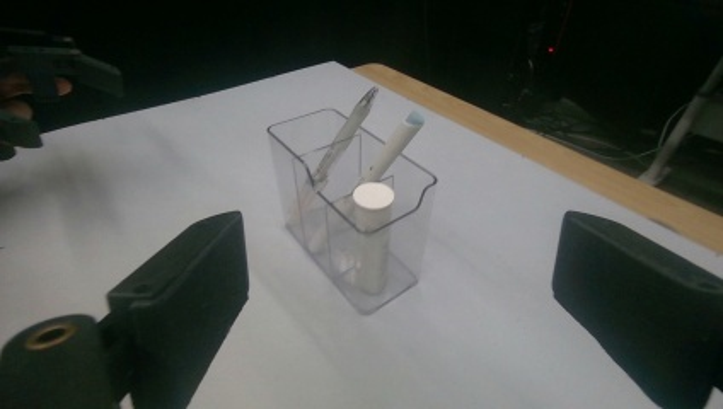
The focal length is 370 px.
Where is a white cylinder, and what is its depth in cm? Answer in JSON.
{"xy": [372, 195], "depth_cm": 24.0}
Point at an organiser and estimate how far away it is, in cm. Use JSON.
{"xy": [329, 230], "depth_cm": 25.7}
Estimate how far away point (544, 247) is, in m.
0.330
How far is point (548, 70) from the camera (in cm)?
195.7
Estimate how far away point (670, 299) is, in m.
0.065
